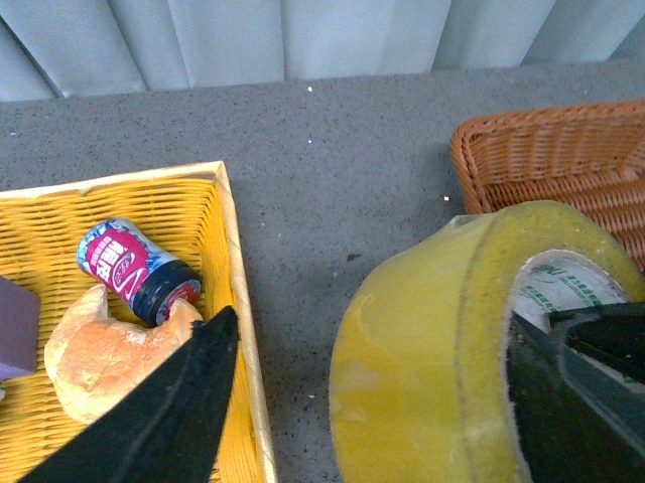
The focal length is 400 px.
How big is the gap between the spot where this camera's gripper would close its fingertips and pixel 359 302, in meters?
0.014

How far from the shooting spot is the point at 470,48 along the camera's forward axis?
0.441 metres

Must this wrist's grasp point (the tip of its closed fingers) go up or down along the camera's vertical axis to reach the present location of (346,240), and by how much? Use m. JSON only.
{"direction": "up", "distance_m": 0.024}

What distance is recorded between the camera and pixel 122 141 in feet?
1.252

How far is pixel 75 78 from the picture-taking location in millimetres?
381

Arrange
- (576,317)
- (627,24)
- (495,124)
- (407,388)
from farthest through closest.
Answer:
1. (627,24)
2. (495,124)
3. (576,317)
4. (407,388)

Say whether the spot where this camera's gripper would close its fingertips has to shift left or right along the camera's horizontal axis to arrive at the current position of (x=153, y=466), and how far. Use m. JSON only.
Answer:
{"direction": "left", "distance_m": 0.036}

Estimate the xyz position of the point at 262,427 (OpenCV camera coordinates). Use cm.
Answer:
(-3.1, 9.4, 21.0)

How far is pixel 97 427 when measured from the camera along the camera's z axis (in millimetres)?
62

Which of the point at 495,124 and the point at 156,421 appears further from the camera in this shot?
the point at 495,124

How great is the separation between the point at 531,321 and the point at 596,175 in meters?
0.311

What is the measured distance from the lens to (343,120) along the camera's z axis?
407 mm

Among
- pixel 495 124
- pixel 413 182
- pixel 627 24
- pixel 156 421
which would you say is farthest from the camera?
pixel 627 24

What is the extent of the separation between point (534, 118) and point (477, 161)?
6.0 centimetres

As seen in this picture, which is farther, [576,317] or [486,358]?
[576,317]

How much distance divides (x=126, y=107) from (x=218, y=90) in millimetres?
93

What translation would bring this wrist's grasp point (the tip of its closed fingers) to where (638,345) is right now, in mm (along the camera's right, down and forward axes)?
(81, 10, 13)

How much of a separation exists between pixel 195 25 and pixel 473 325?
0.371 m

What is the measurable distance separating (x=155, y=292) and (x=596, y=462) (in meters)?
0.246

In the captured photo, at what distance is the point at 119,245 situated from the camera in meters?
0.273

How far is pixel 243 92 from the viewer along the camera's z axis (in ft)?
1.371

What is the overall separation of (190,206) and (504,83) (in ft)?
1.204

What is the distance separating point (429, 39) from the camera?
1.364ft

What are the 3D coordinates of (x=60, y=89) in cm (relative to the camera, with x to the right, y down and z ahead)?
(-25.4, -15.4, 38.7)

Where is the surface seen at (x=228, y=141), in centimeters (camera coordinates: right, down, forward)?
(-9.0, -10.3, 38.6)

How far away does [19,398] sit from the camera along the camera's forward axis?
0.272 metres
